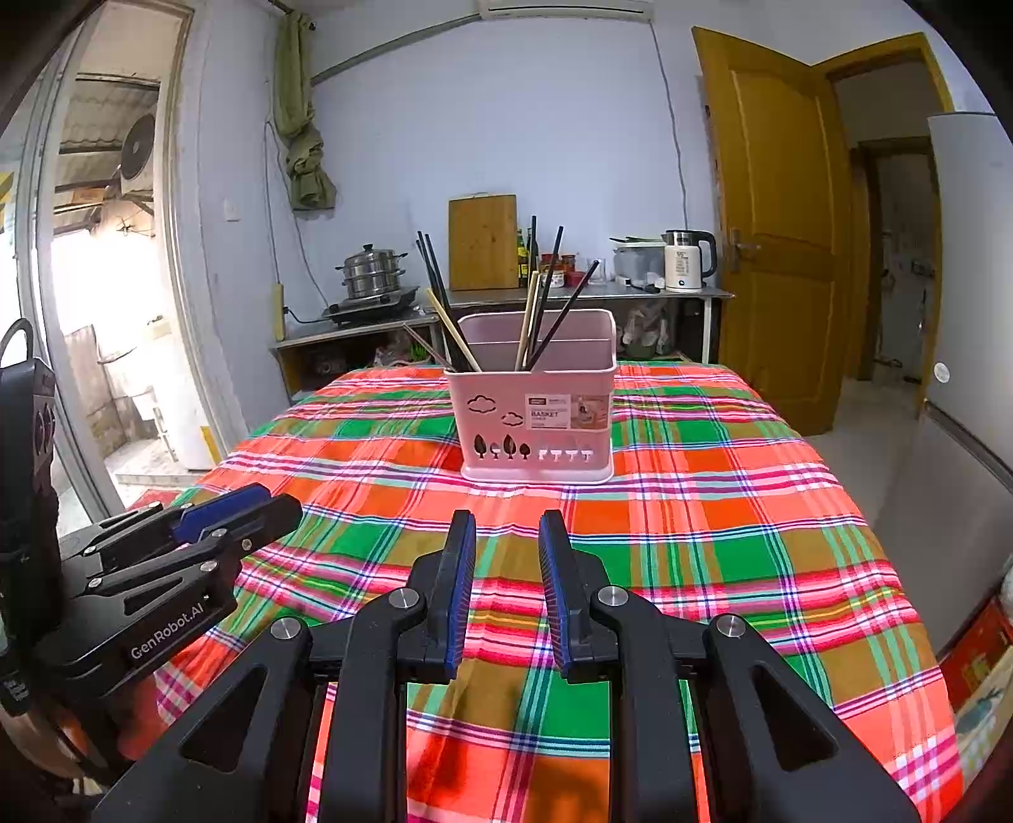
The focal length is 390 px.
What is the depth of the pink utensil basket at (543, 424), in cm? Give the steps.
True size ≈ 13.7 cm
Edges: (452, 400), (612, 395)
Apparent size = √((612 - 452)² + (400 - 395)²) = 160 px
Depth = focal length · true size / apparent size = 390 · 13.7 / 160 = 33.4 cm
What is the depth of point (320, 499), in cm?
35.1
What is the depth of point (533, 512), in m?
0.318
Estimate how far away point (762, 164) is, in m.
1.064
